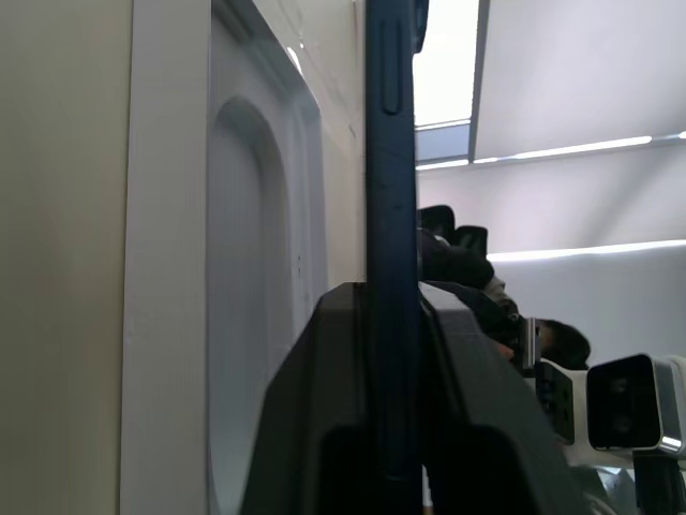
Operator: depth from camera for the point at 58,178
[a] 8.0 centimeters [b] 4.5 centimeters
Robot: [a] 8.0 centimeters
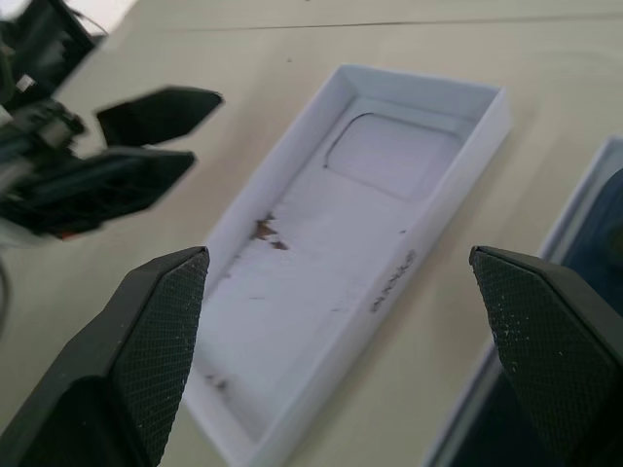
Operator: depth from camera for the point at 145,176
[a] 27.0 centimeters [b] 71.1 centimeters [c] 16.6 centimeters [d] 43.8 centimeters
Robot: [c] 16.6 centimeters
